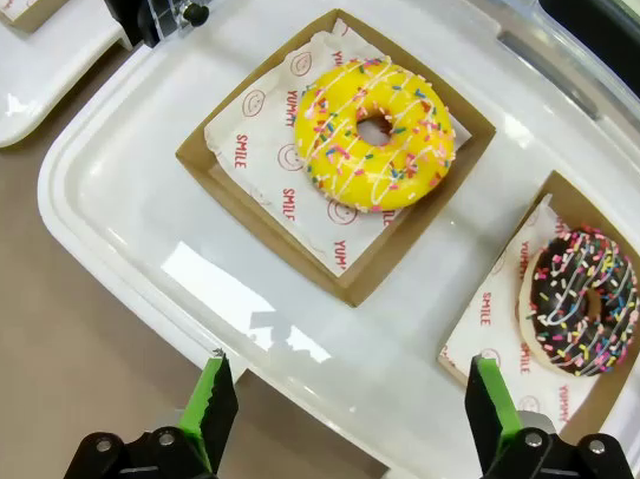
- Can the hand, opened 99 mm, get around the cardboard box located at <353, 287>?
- nope
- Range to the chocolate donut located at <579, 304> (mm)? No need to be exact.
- 220 mm
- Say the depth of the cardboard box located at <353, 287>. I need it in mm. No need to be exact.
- 243 mm
